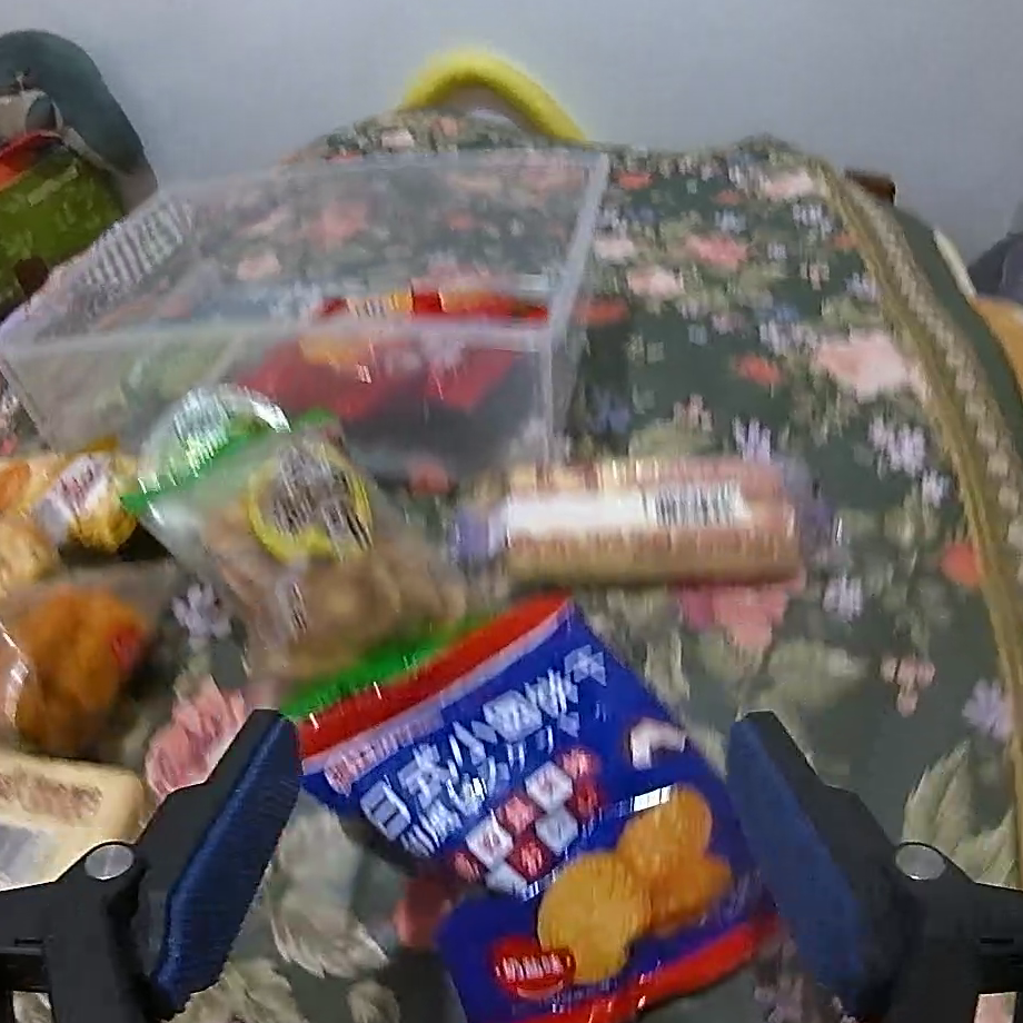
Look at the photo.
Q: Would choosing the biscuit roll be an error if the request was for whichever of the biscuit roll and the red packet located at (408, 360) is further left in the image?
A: yes
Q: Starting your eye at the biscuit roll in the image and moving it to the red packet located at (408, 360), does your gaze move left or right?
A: left
